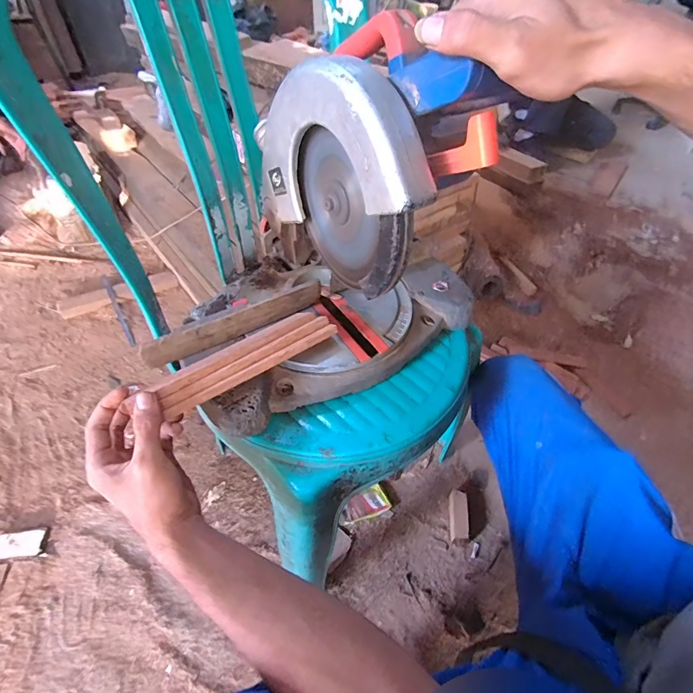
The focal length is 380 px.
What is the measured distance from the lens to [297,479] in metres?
0.425

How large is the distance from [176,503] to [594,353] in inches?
50.69

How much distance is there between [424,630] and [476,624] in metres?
0.097

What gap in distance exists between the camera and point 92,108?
74.36 inches

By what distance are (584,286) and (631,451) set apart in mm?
761

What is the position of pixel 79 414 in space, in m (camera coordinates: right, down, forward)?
(-0.729, 0.187, 1.047)

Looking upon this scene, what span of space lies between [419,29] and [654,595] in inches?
23.00

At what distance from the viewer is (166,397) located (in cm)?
36.1

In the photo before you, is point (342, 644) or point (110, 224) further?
point (110, 224)

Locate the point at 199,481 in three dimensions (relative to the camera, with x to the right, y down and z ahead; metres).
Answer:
(-0.332, 0.305, 0.865)

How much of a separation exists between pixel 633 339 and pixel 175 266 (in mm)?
1628

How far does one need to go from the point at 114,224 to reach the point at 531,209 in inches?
80.31

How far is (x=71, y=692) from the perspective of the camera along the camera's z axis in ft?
2.160

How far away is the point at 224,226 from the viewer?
55.5cm

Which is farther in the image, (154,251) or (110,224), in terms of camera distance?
(154,251)

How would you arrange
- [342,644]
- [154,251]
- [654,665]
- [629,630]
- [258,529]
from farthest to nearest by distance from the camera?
1. [154,251]
2. [258,529]
3. [629,630]
4. [654,665]
5. [342,644]

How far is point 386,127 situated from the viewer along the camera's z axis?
0.914ft

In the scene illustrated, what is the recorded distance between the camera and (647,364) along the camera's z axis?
119.7 centimetres

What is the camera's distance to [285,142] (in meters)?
0.402

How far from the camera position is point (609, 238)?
173.4 centimetres

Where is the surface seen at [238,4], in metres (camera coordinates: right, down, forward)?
(-0.489, -1.544, 1.728)

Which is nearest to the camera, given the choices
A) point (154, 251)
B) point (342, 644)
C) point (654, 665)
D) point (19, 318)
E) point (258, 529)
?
point (342, 644)

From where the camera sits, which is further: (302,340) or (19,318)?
(19,318)
